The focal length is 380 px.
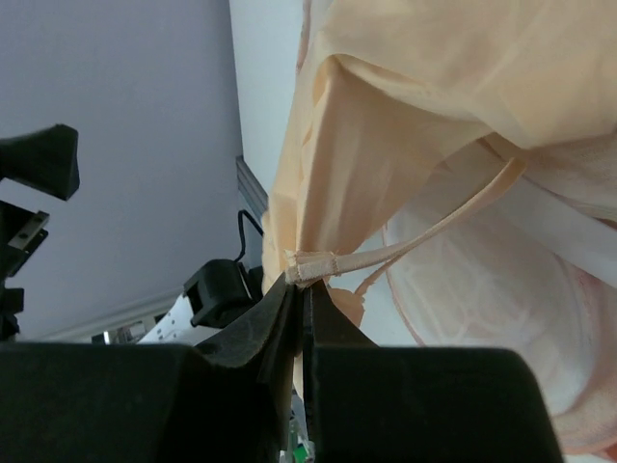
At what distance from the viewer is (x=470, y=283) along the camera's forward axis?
0.230m

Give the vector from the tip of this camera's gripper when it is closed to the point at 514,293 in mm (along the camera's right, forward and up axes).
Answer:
(112, 54, -16)

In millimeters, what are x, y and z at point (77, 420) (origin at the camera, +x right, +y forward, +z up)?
(-19, 30, -15)

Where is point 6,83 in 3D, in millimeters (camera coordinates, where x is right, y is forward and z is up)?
(-426, 515, 201)

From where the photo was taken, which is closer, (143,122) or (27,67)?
(27,67)

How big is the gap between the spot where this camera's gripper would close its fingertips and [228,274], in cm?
36.3

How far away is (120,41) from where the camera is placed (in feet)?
1.790

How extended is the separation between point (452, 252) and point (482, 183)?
0.176 ft

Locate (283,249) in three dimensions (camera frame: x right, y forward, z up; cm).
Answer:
(-1.2, 14.7, -0.8)

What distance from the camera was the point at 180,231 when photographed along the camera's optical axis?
2.548 ft

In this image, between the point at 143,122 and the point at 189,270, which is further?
the point at 189,270

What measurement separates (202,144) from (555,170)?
62.6 cm

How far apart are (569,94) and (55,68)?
24.94 inches

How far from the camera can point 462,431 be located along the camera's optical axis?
0.029 metres

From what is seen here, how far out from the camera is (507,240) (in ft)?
0.650

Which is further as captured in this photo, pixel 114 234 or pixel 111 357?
pixel 114 234

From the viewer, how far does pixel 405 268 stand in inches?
11.10

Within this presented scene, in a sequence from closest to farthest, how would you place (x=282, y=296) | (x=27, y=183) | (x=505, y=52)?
(x=282, y=296), (x=505, y=52), (x=27, y=183)

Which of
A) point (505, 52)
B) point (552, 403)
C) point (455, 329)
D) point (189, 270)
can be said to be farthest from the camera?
point (189, 270)

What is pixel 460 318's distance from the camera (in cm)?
24.5

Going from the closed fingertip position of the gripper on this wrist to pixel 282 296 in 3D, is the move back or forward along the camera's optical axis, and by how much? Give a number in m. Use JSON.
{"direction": "back", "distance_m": 0.040}

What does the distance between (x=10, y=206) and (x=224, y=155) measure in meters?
0.436

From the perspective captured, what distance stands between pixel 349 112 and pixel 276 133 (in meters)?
0.379

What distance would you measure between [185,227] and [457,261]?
0.647m

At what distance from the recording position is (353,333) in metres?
0.084

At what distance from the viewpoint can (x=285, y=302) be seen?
0.105 meters

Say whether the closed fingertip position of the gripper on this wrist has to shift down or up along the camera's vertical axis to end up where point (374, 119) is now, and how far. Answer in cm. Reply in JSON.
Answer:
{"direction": "up", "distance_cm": 5.9}
